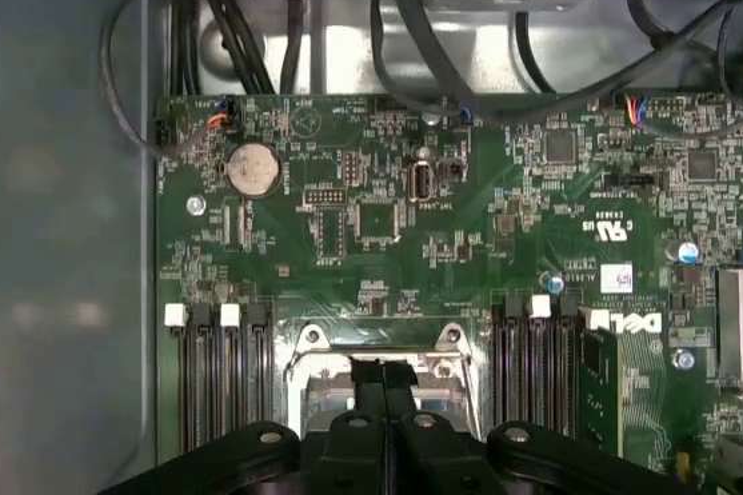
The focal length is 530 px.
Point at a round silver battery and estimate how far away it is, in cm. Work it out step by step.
Position in the image: (250, 168)
Edge pixels: (234, 188), (273, 149)
Span in pixels = √((273 − 234)² + (188 − 149)²) = 55 px
Actual span ≈ 2.1 cm
Distance = focal length × actual span / span in pixels = 530 × 2.1 / 55 = 20.2 cm
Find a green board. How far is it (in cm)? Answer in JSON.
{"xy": [459, 215], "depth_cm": 21.3}
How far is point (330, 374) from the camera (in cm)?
20.1
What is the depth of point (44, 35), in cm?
14.2
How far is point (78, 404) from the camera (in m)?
0.156
